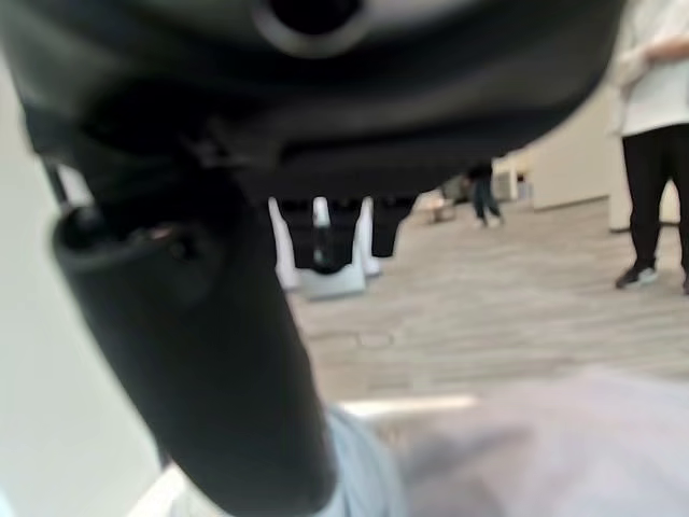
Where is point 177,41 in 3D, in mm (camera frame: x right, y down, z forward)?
(-24, -33, 47)

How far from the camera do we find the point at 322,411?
0.332 ft

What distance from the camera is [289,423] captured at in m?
0.092

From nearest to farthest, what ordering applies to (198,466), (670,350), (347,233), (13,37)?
(13,37)
(198,466)
(347,233)
(670,350)

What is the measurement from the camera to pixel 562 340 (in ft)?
4.083

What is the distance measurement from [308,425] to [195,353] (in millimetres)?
42

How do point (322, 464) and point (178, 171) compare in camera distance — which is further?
point (322, 464)

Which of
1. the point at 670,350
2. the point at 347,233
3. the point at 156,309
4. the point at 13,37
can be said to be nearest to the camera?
the point at 13,37

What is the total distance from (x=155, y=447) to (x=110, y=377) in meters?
0.074

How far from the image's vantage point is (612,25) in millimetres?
45

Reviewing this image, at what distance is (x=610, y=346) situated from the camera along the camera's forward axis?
1145mm

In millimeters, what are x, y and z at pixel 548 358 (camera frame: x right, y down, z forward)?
(745, 319, 1167)

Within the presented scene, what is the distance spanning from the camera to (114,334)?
7.0 centimetres

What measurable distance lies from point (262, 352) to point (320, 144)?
0.165 ft

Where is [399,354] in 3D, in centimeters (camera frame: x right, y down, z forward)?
(26.1, 38.2, 145.0)

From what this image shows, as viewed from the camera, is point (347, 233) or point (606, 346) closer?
point (347, 233)

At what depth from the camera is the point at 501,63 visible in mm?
48

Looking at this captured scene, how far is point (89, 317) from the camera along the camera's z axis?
0.070m

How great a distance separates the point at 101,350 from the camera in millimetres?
76

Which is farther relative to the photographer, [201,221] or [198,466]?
[198,466]

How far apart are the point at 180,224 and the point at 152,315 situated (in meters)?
0.020

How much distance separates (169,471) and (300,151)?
13.08 inches

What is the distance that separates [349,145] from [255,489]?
10.3cm
